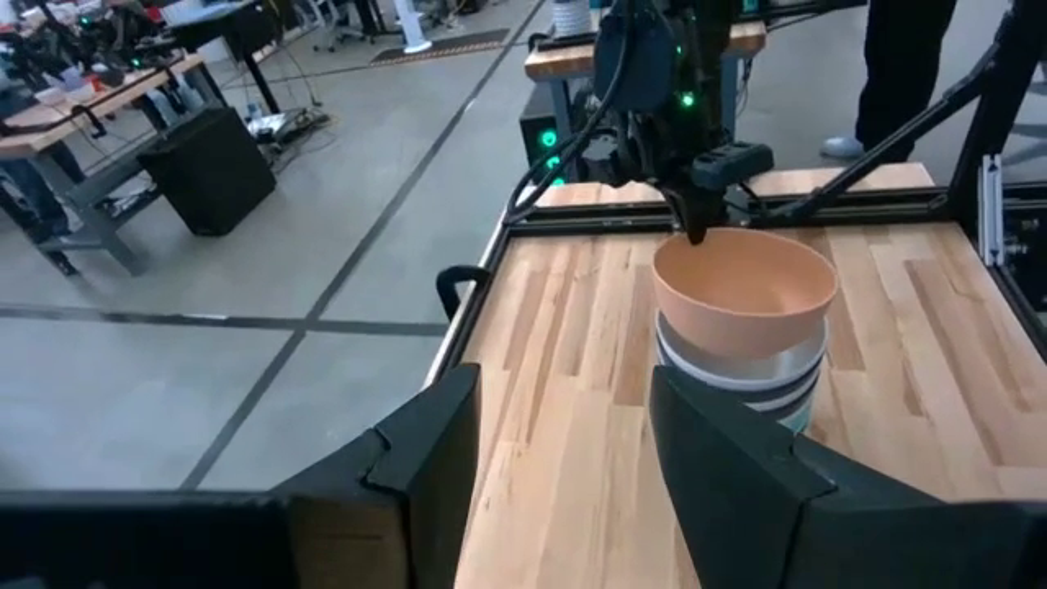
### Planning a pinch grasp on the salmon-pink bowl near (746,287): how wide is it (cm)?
Roughly 13.6 centimeters.

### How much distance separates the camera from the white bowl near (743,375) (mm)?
Maybe 443 millimeters.

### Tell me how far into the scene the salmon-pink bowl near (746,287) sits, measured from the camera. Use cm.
About 47.6 centimeters.

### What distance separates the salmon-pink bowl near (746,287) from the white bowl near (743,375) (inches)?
About 3.3 inches.

